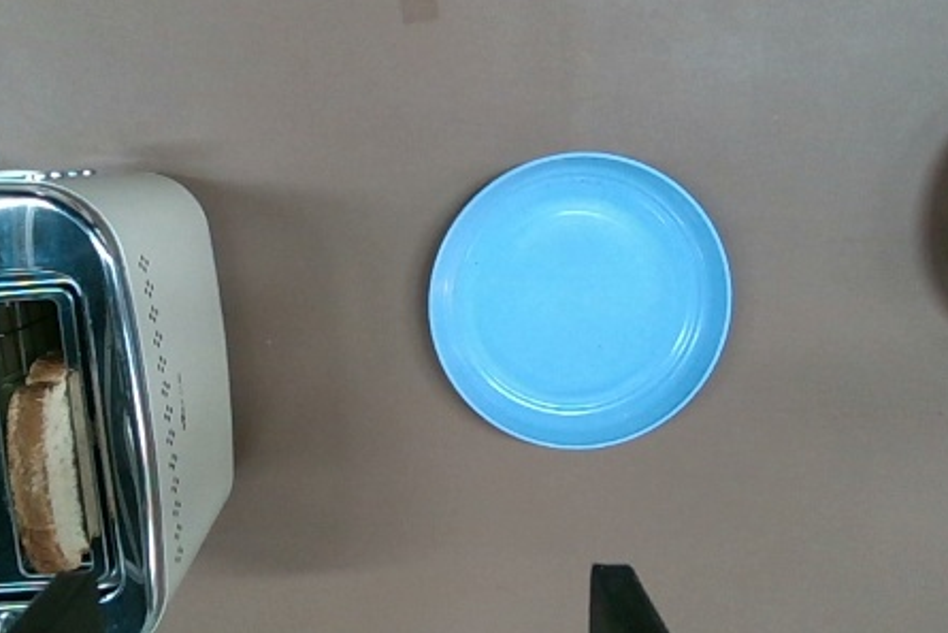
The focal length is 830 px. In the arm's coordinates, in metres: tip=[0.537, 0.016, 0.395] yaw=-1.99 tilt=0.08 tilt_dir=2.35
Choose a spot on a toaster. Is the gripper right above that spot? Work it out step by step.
Toaster: pixel (86, 267)
Where the gripper would land: (406, 263)
Error right in the image ~ -0.144 m
Error up in the image ~ 0.029 m
Image right, in the arm's axes = (cos(yaw), sin(yaw)) = (cos(-1.99), sin(-1.99)) = (-0.407, -0.913)
Image up, in the arm's axes = (-sin(yaw), cos(yaw)) = (0.913, -0.407)
Move = error right * image right + error up * image up = -0.144 * (-0.407, -0.913) + 0.029 * (0.913, -0.407) = (0.085, 0.120) m
Goal = tip + move = (0.537, 0.016) + (0.085, 0.120) = (0.622, 0.136) m
Length of the move = sqrt(0.085**2 + 0.120**2) = 0.147 m
Lined up (within 0.02 m)? 0.147 >= 0.02, so no
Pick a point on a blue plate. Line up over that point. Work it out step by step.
Blue plate: pixel (582, 282)
Where the gripper would land: (406, 263)
Error right in the image ~ 0.119 m
Error up in the image ~ -0.013 m
Image right, in the arm's axes = (cos(yaw), sin(yaw)) = (cos(-1.99), sin(-1.99)) = (-0.407, -0.913)
Image up, in the arm's axes = (-sin(yaw), cos(yaw)) = (0.913, -0.407)
Move = error right * image right + error up * image up = 0.119 * (-0.407, -0.913) + (-0.013) * (0.913, -0.407) = (-0.060, -0.103) m
Goal = tip + move = (0.537, 0.016) + (-0.060, -0.103) = (0.477, -0.087) m
Length of the move = sqrt((-0.060)**2 + (-0.103)**2) = 0.119 m
Lined up already (within 0.02 m)? 0.119 >= 0.02, so no
